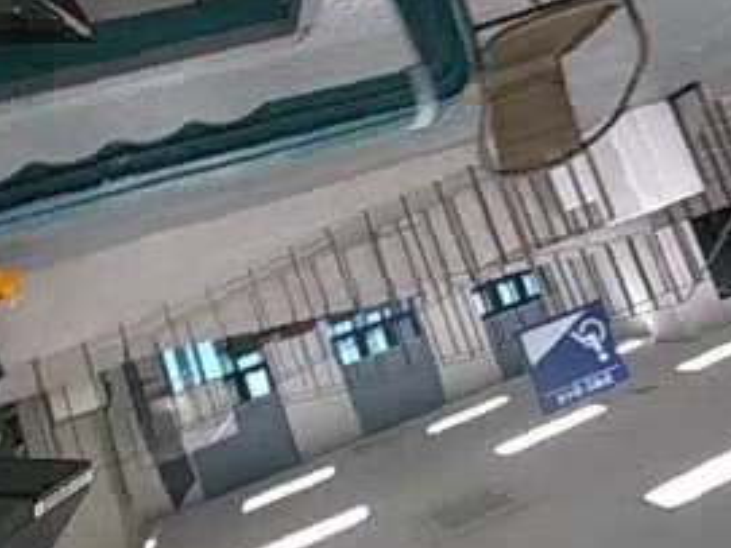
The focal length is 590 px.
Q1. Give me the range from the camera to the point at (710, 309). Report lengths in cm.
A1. 693.9 centimeters

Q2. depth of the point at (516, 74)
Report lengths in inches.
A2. 77.1 inches

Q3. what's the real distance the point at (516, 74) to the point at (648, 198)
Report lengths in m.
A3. 3.659 meters

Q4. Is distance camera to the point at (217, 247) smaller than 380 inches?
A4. yes

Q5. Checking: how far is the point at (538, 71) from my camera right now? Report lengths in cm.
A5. 200.1 centimeters

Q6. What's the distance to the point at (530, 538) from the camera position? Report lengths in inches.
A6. 146.3 inches

